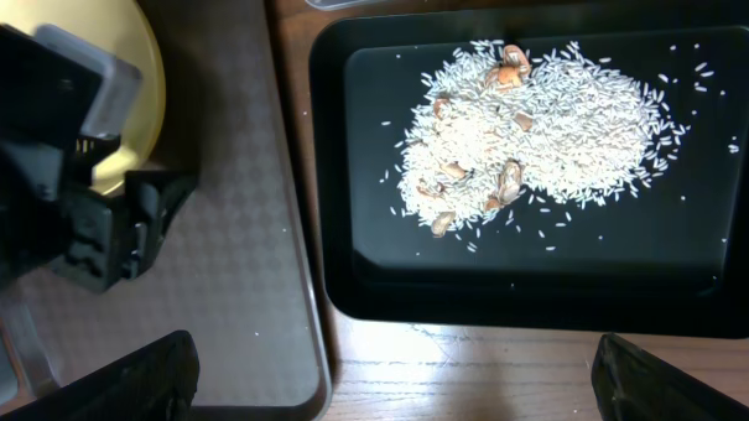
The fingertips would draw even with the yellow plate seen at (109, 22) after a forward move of 245 mm.
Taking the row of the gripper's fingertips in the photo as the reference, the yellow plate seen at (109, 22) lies above it.
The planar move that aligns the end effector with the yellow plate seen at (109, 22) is 203 mm to the left and 82 mm up.
